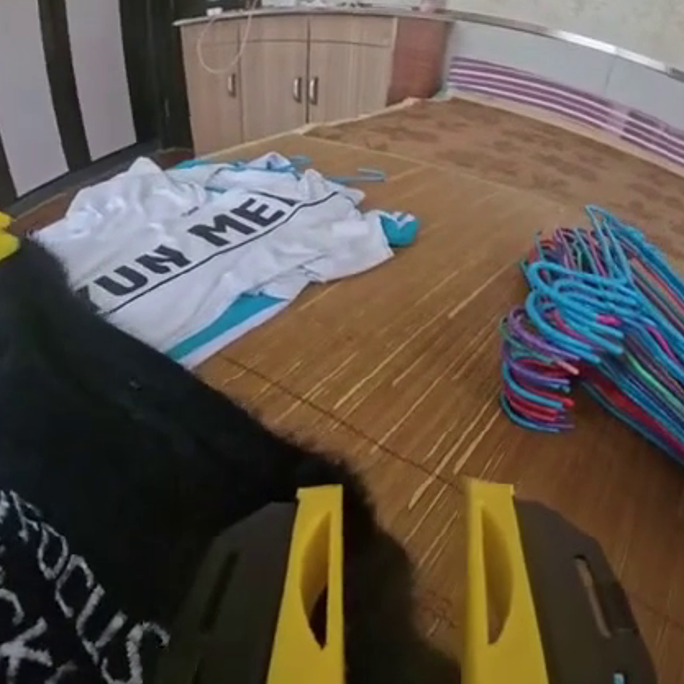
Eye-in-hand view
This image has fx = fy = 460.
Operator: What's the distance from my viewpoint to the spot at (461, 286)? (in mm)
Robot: About 634 millimetres.
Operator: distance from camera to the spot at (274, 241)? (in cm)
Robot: About 68.0 centimetres.
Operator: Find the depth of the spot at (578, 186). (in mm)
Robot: About 1107 millimetres.
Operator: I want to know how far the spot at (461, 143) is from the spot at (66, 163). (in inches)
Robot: About 110.6 inches.
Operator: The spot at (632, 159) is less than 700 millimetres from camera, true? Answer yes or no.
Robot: No.
